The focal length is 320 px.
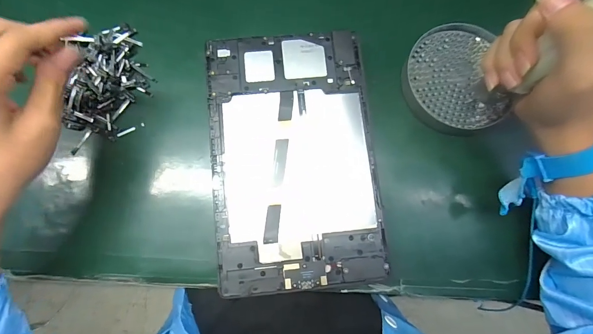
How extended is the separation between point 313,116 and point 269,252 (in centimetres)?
13.2

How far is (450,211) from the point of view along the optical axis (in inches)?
13.21

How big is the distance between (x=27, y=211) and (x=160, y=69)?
189 mm

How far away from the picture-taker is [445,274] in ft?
1.005

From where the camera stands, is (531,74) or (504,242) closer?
(531,74)

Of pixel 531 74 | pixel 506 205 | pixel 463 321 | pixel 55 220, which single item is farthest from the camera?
pixel 463 321

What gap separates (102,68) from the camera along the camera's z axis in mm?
316

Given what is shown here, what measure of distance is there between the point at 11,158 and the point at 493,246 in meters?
0.413

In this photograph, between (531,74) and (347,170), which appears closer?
(531,74)

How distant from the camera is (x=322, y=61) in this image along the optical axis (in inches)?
12.26

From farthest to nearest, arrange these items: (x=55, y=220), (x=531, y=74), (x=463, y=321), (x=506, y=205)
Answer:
1. (x=463, y=321)
2. (x=55, y=220)
3. (x=506, y=205)
4. (x=531, y=74)

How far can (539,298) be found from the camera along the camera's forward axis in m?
0.287

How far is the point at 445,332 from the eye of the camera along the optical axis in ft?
3.596

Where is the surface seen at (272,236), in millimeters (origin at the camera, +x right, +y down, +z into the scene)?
(-21, 62, 280)

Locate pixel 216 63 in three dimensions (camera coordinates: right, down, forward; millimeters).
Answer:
(-77, -101, 306)

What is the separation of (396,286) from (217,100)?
0.246 meters

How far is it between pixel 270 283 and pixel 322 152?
0.125 metres

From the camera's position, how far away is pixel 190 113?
325mm

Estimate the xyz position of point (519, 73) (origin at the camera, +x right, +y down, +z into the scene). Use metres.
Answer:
(0.159, -0.067, 0.225)

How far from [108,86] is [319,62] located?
0.695ft

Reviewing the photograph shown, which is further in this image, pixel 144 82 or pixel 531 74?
pixel 144 82

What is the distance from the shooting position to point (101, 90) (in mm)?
312

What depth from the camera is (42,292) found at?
3.131 feet
